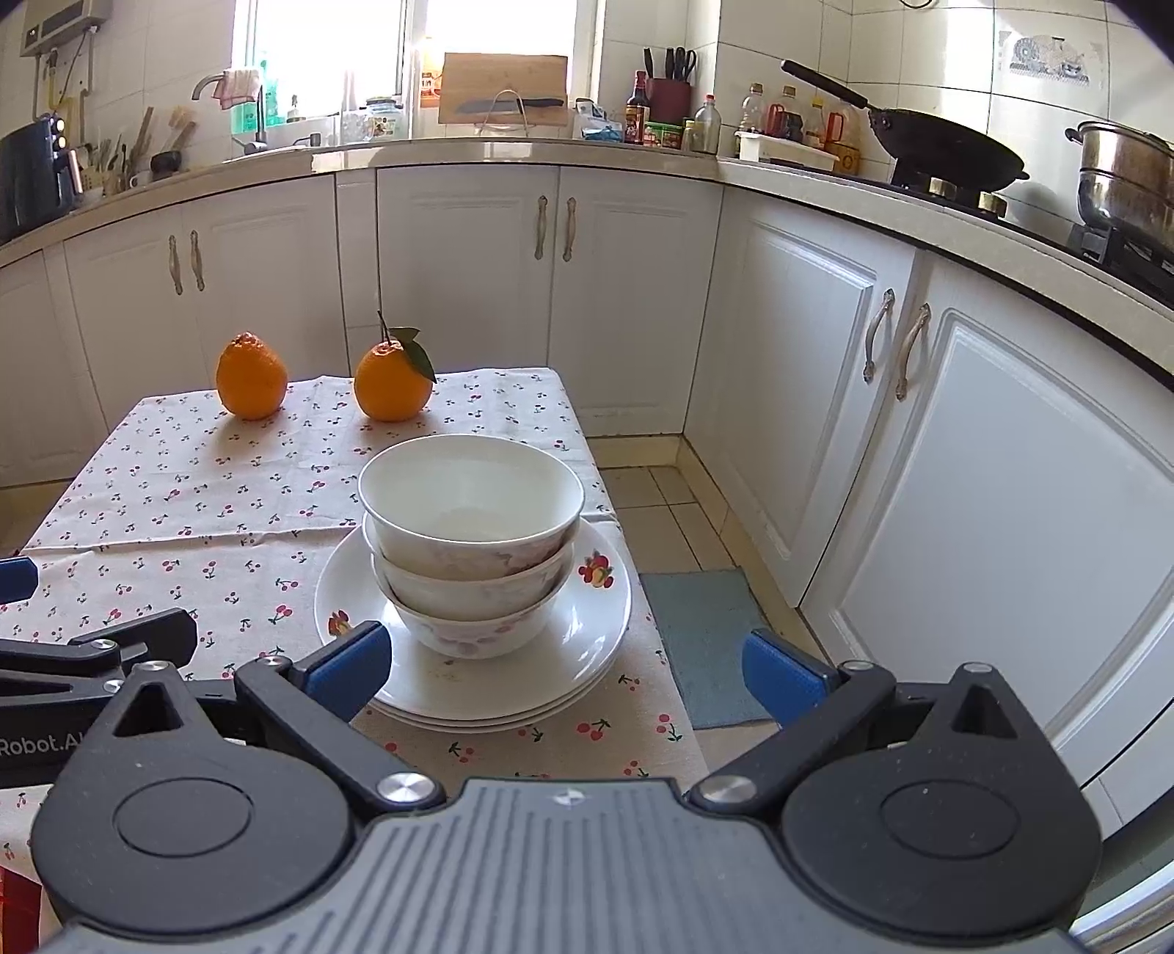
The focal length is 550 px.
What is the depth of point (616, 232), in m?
1.101
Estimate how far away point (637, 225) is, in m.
1.095
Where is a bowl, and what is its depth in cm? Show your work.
Position in the image: (454, 505)
Edge pixels: (364, 507), (581, 507)
Apparent span = 581 - 364 = 217 px
True span ~ 10.6 cm
Distance from the camera = focal length * true span / apparent span = 550 * 10.6 / 217 = 26.9 cm
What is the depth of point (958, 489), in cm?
57.0
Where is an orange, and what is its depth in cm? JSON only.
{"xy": [250, 376], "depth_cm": 49.5}
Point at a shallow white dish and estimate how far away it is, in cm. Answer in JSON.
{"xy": [580, 637], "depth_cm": 31.0}
